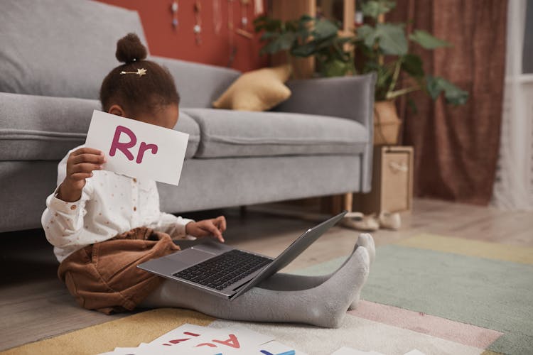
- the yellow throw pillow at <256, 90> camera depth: 2.59 meters
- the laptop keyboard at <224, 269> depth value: 1.44 meters
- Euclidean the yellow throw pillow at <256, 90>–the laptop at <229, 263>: 1.21 meters
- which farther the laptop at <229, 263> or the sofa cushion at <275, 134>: the sofa cushion
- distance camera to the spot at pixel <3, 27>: 1.94 meters
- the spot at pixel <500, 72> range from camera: 3.28 meters
